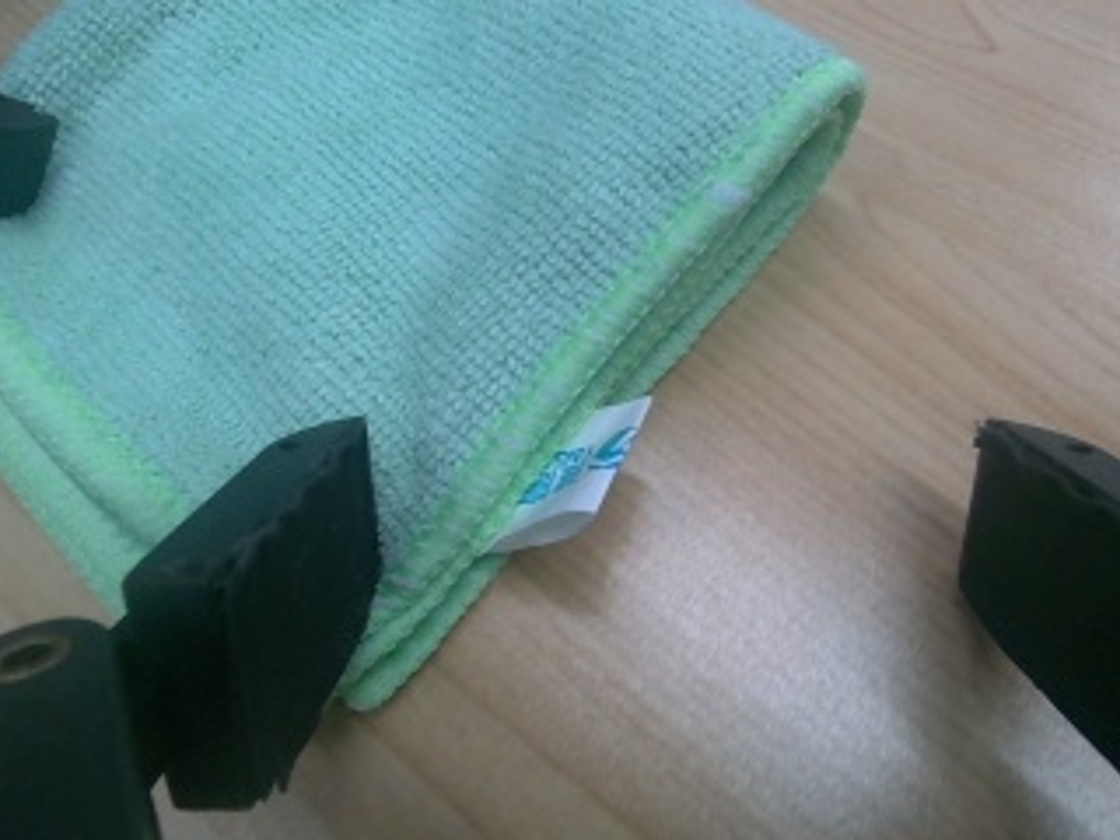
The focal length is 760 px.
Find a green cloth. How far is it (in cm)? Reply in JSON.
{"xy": [411, 215], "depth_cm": 10.0}
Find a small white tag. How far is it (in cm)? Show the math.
Pixel: (561, 498)
Edges: (525, 546), (645, 396)
Apparent size = sqrt((645 - 525)^2 + (546 - 396)^2) = 192 px
True size: about 2.2 cm
Distance = focal length * true size / apparent size = 760 * 2.2 / 192 = 8.7 cm
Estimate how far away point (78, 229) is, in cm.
11.3
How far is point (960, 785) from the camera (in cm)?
9.0
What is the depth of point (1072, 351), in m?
0.116
